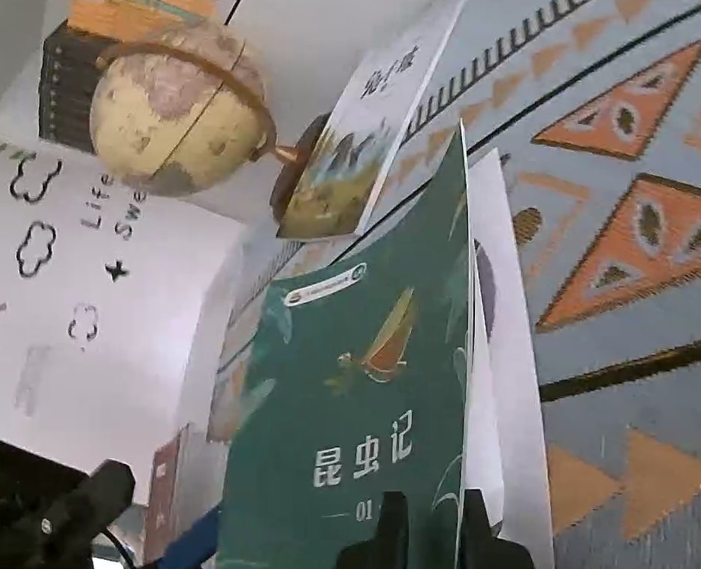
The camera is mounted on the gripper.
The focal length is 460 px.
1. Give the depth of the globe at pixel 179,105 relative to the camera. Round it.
36 centimeters
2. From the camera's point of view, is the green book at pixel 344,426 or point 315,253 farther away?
point 315,253
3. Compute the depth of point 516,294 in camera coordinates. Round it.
15 centimeters
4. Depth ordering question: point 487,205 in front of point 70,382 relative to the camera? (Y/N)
Y
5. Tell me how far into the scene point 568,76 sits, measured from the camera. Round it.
17 centimeters
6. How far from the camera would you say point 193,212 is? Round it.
199 centimeters
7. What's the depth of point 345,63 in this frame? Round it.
49 centimeters
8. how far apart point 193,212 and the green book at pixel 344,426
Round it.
199 centimeters
